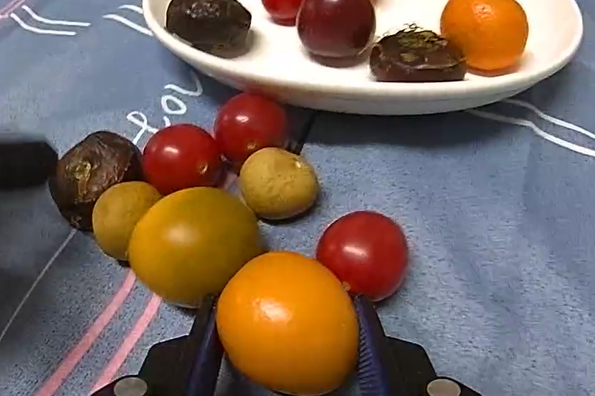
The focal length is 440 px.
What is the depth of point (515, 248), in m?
0.144
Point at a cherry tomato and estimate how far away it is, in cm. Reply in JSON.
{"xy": [363, 256], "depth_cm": 12.3}
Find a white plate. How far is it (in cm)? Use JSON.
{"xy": [534, 73], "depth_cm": 15.3}
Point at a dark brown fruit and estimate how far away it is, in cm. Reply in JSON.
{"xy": [91, 171], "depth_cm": 16.0}
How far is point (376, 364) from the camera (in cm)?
8.6
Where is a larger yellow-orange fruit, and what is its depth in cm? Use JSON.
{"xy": [195, 245], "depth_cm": 11.9}
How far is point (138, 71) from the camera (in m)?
0.229
